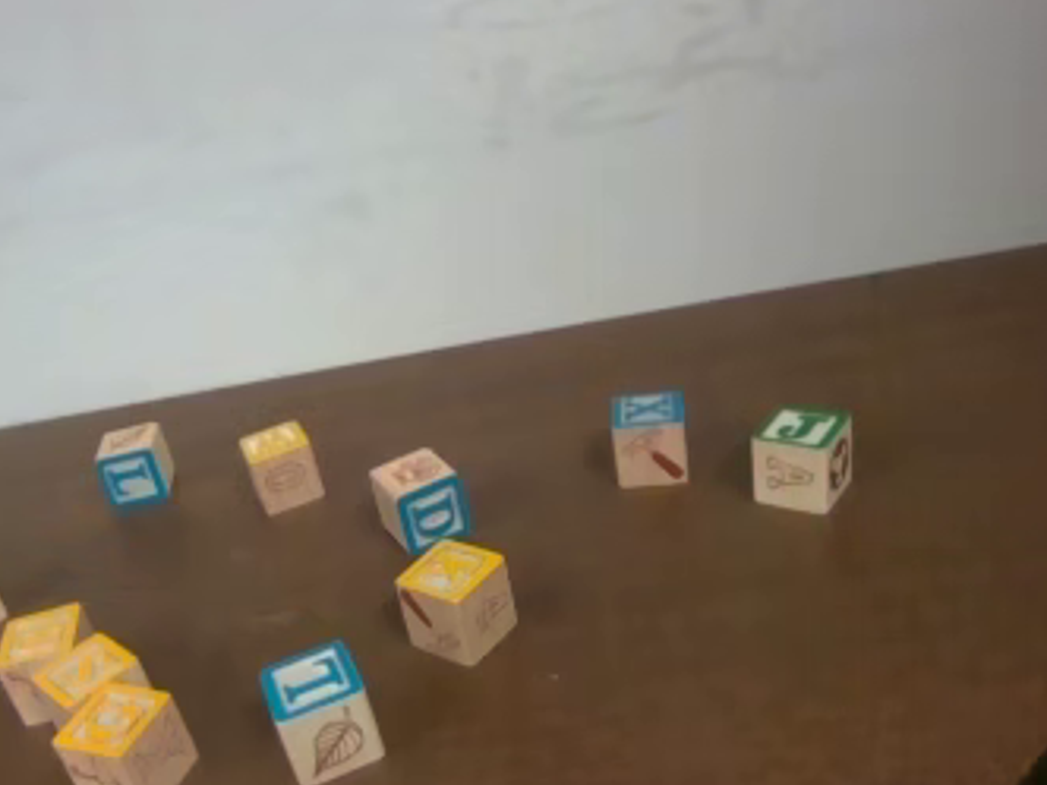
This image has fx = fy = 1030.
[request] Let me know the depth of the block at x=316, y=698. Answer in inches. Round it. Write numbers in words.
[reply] Thirteen inches.
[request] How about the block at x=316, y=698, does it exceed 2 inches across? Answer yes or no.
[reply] No.
